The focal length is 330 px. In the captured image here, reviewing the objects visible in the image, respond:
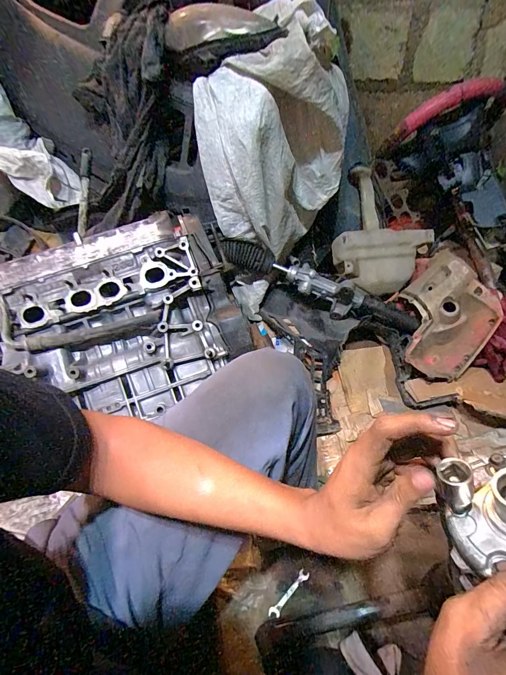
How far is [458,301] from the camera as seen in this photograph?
876 millimetres

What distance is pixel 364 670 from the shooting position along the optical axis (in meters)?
0.481

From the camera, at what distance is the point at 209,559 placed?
1.320 feet

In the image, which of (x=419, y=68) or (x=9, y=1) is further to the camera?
(x=419, y=68)

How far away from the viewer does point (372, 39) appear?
109.5 cm

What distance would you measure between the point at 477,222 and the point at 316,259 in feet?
1.561

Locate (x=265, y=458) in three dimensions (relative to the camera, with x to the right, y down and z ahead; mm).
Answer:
(15, 137, 364)

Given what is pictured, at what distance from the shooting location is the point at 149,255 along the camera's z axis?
0.749m

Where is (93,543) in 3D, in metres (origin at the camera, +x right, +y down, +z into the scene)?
(-0.183, 0.238, 0.376)

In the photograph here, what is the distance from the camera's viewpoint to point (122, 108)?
89.3 centimetres

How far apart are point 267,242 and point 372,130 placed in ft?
2.399

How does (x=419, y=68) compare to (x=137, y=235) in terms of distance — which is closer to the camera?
(x=137, y=235)

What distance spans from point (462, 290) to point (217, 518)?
87.7 centimetres

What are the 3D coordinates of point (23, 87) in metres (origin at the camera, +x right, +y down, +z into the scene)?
(-0.711, -0.771, 1.134)

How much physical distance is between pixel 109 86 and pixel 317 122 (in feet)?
1.722

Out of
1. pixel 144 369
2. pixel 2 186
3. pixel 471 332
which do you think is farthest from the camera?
pixel 2 186

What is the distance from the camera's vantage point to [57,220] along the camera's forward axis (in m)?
1.091

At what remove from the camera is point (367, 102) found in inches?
47.90

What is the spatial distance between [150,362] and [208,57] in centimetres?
68.2

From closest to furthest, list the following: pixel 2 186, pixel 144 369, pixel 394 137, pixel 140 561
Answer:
pixel 140 561, pixel 144 369, pixel 394 137, pixel 2 186

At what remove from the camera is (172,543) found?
1.247ft

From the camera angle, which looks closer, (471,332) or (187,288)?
(187,288)

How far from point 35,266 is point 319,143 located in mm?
707
